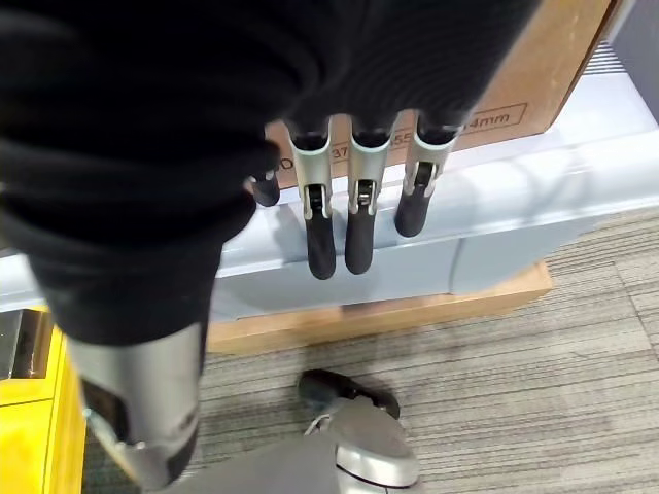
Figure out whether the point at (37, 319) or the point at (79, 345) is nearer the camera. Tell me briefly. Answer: The point at (79, 345), it seems.
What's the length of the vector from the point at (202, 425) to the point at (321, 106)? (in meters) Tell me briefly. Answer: About 0.68 meters.
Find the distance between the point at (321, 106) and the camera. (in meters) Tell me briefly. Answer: Looks like 0.08 meters.
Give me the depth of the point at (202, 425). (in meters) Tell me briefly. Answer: 0.62 meters from the camera.
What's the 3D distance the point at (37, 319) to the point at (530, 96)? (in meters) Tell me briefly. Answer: About 0.67 meters apart.
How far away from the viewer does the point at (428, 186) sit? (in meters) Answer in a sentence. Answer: The depth is 0.13 meters.
